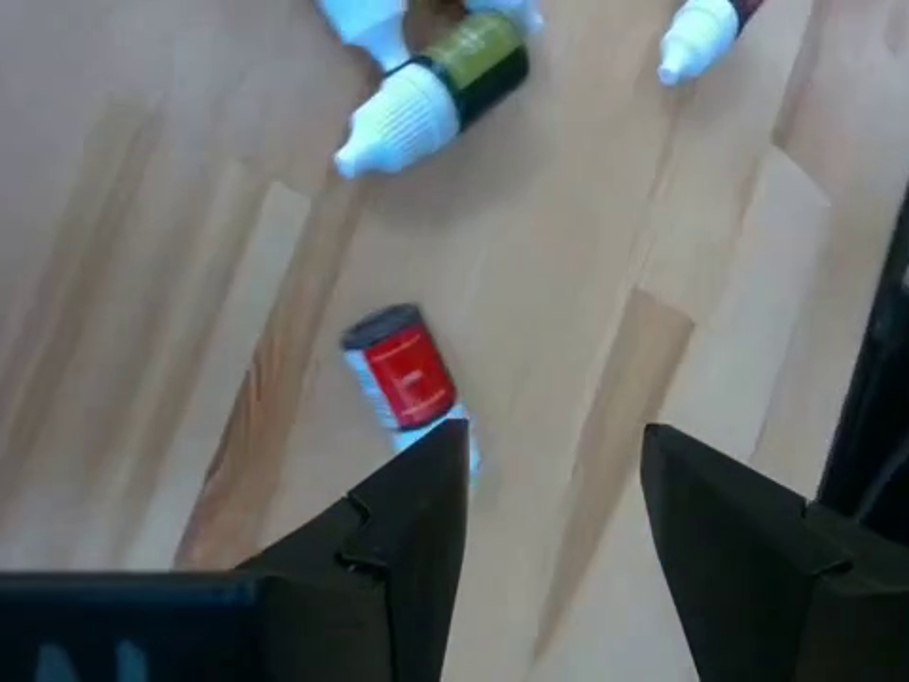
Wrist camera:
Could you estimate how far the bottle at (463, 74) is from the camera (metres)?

approx. 0.13m

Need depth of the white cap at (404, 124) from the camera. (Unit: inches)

approx. 5in

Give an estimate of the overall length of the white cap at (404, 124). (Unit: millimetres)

approx. 28mm

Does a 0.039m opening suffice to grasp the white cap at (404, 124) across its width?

yep

